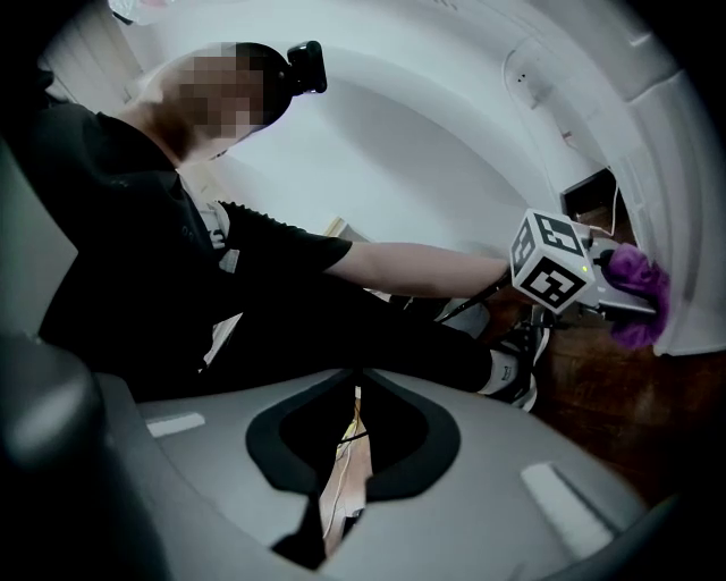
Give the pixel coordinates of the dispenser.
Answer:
(681, 180)

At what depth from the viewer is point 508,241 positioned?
335mm
